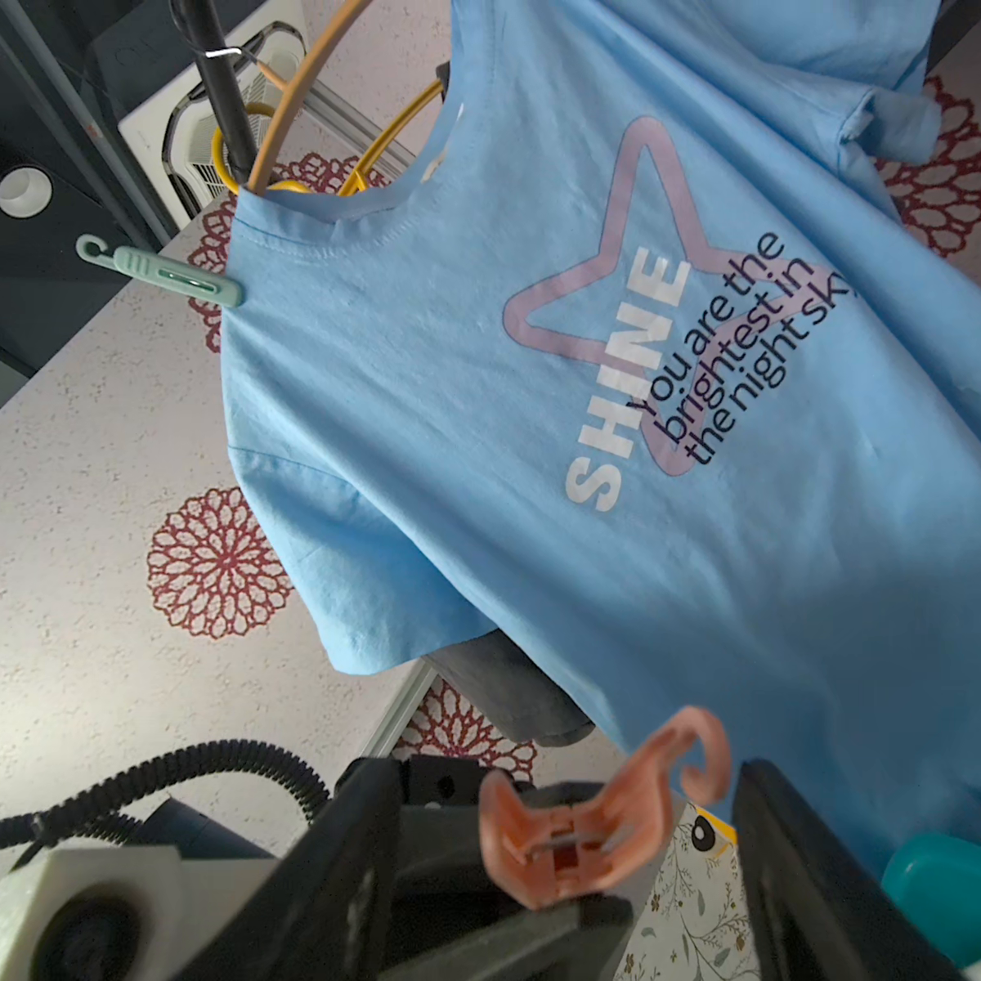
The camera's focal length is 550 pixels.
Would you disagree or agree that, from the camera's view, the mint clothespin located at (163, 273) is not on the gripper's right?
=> agree
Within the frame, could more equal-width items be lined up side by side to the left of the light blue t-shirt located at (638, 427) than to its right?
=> yes
